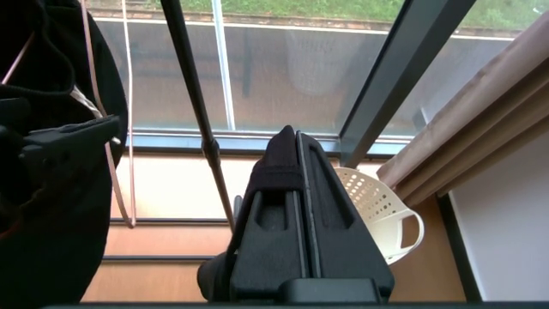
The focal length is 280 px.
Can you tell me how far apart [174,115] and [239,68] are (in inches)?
18.68

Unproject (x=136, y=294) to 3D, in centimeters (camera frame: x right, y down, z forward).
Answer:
(-54.2, 55.3, 109.8)

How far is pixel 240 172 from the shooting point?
1388mm

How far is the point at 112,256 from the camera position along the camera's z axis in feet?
3.797

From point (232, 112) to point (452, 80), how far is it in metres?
0.923

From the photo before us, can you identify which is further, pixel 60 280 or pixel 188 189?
pixel 188 189

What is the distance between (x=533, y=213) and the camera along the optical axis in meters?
0.901

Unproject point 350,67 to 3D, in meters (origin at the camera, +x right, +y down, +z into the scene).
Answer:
(0.293, -0.334, 1.033)

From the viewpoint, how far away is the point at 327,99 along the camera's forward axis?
1.201 metres

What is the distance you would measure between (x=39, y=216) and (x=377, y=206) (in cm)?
105.7

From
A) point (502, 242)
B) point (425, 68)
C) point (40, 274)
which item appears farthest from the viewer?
point (502, 242)

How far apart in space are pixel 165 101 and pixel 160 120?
16.5 centimetres

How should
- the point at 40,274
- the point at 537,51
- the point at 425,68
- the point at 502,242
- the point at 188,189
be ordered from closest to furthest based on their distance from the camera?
the point at 40,274 → the point at 537,51 → the point at 425,68 → the point at 502,242 → the point at 188,189

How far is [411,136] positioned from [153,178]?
1337mm

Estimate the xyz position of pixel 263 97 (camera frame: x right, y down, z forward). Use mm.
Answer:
(-37, -256, 1203)

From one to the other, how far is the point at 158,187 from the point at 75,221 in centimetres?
84.0

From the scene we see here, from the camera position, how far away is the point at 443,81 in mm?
1062

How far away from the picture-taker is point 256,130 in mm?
1432

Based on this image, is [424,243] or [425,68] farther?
[424,243]

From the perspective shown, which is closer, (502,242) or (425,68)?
(425,68)

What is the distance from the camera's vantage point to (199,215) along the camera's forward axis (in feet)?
4.146

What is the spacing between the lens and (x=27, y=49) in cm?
40.2

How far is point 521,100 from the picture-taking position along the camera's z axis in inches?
26.09
